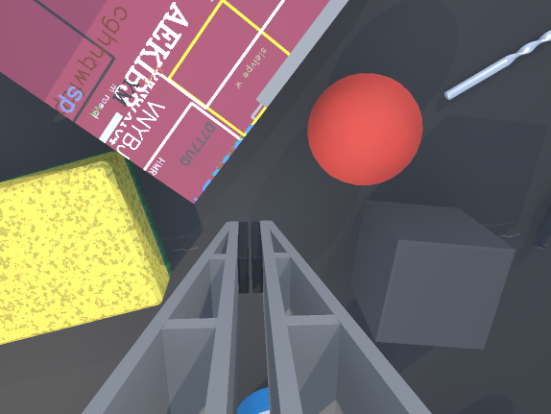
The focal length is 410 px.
### Which gripper-frame move puts the fingers right at the block at [428, 275]? Measure in cm.
Head 6.7cm right, 3.4cm down and 3.5cm forward.

### Is the drill bit sitting left or right of the fingertips?
It's right for the drill bit.

### Quick one: fingertip distance to the ball? Measure in cm.
The ball is 5.9cm away.

### how much sideways and how much vertical for the gripper to target the sponge at [51, 252]
Measure in cm.
8.0cm left and 3.2cm down to line up with the sponge at [51, 252].

### If the hand keeps moving straight where it points, how far until the fingertips are level with the sponge at [51, 252]? Measure in cm.
5.3cm.

### In the end effector's frame, what is the left/right and up/down move toward pixel [162, 16]? Measure in cm.
Adjust 2.8cm left and 5.6cm up.

### Would the gripper have to move left or right to meet pixel [226, 213]?
It's left for pixel [226, 213].

### lateral offset of pixel [223, 143] from the gripper fingers? Measure in cm.
Looks like 0.9cm left.

